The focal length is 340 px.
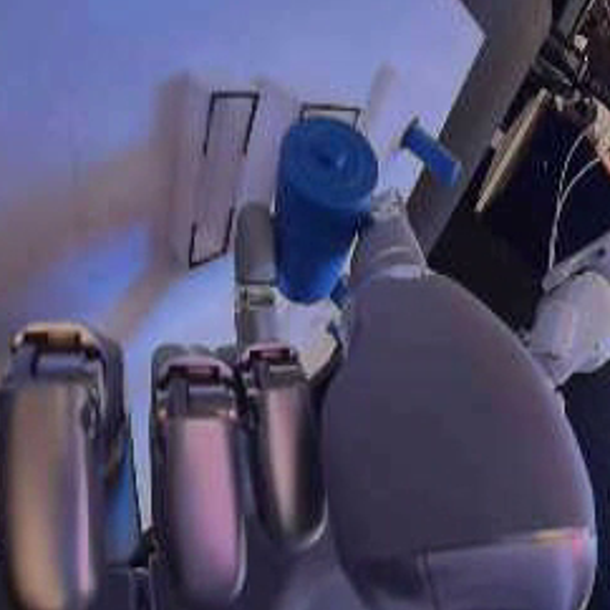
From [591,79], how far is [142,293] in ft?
2.793

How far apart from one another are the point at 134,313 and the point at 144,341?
18mm

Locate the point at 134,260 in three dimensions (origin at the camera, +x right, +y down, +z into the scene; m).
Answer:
(-0.062, -0.013, 0.115)

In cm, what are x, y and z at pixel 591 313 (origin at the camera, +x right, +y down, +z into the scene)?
(30.0, 0.7, 27.9)

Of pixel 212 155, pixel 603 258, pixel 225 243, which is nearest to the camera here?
pixel 212 155

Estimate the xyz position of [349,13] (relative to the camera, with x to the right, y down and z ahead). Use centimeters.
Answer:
(1.7, -9.8, 12.2)

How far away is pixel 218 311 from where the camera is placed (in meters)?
0.178

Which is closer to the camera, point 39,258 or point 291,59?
point 39,258

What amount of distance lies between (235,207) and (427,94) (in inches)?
6.87

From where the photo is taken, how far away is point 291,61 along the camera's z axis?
0.383 feet

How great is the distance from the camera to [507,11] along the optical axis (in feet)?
0.831

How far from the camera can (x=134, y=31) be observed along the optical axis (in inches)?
2.80

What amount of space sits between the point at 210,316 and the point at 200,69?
0.105 metres

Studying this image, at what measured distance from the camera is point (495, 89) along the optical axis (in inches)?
14.71

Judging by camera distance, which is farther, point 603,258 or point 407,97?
point 603,258

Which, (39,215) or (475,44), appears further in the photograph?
(475,44)

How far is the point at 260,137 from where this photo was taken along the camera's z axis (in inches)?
4.33

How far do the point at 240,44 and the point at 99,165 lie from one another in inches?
2.10

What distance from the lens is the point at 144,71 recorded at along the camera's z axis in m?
0.080

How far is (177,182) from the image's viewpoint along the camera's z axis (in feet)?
0.359

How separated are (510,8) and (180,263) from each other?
363mm

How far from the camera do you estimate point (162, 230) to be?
11.8 cm

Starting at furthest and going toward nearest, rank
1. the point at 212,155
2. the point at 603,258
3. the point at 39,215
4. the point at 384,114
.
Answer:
the point at 603,258, the point at 384,114, the point at 212,155, the point at 39,215
